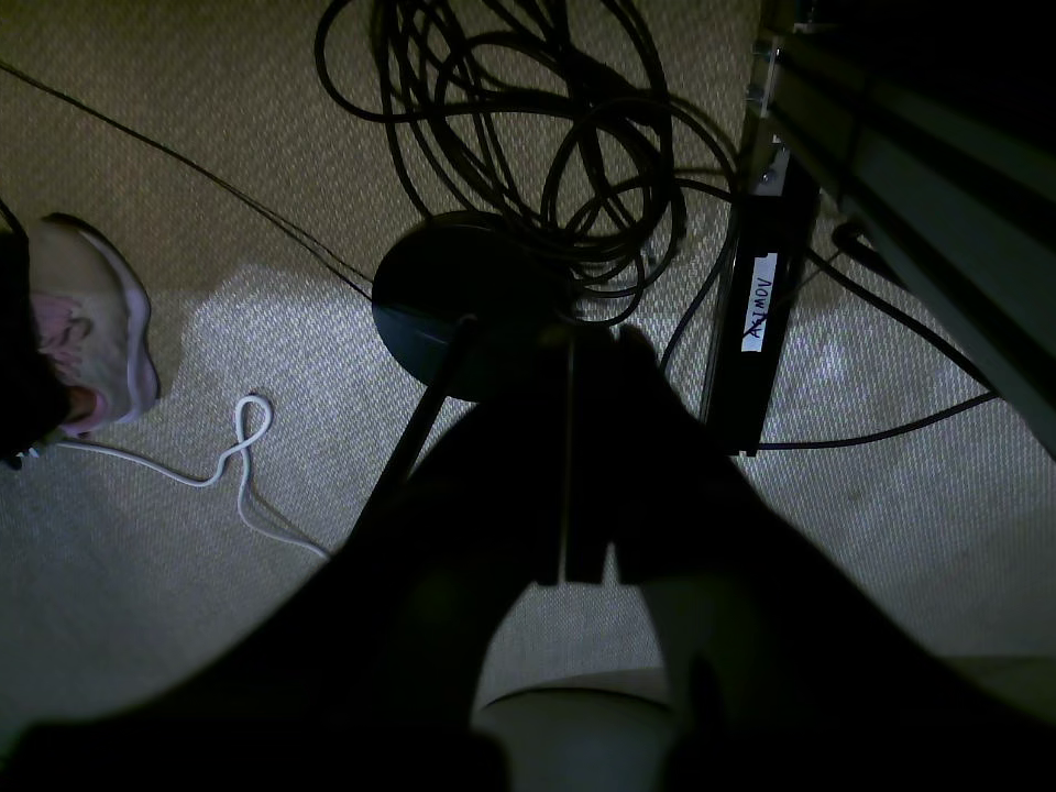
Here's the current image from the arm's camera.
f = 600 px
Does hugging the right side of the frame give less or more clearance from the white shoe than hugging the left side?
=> more
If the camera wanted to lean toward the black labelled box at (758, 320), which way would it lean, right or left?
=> right
